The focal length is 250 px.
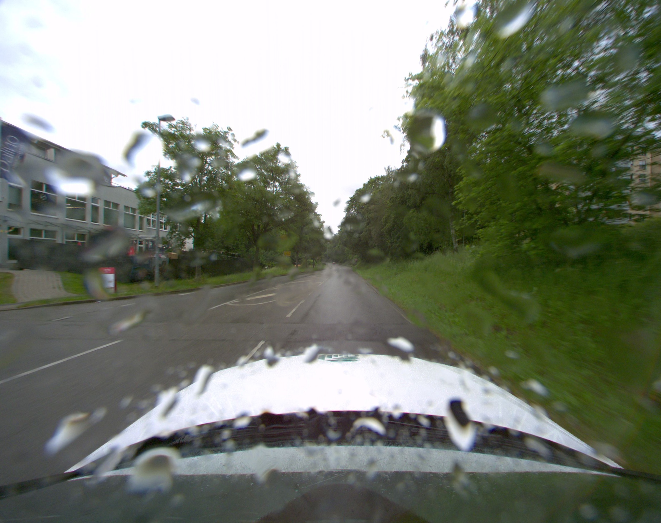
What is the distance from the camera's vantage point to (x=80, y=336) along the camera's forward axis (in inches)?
209

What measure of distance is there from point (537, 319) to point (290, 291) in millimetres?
9830

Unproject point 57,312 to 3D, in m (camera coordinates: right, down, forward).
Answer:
(-8.40, 1.57, 7.49)

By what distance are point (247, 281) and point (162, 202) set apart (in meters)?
7.86

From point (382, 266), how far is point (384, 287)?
20363 millimetres

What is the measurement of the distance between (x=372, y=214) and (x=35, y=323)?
128 feet

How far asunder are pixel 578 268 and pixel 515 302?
180 centimetres

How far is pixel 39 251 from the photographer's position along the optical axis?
15.7 meters

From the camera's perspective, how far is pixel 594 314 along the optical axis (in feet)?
15.6

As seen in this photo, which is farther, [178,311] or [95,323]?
[178,311]

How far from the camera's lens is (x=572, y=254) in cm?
764

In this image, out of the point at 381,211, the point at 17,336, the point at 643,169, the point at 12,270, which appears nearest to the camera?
the point at 17,336

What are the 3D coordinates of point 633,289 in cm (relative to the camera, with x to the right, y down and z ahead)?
(585, 58, 485)

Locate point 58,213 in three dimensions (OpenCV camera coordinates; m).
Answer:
(-22.80, -3.79, 20.38)

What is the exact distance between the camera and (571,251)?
6.52m

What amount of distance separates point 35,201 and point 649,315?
32.1 meters

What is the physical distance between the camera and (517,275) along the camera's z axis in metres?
7.88

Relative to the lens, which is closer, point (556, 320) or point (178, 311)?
point (556, 320)

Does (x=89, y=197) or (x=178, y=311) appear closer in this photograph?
(x=178, y=311)

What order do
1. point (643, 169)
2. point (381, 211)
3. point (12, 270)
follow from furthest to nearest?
point (381, 211) → point (12, 270) → point (643, 169)

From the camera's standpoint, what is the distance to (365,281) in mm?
18945

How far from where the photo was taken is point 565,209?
8086 millimetres

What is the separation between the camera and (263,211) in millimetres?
22720
